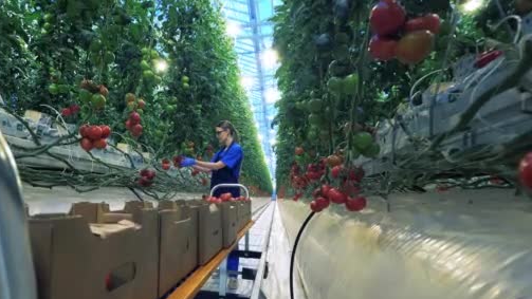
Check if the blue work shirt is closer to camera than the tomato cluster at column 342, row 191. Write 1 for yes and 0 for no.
0

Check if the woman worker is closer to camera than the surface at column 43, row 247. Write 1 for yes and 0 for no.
0

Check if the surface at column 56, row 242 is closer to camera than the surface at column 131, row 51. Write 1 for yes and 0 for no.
1

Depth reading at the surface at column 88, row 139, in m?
It's about 2.00 metres away.

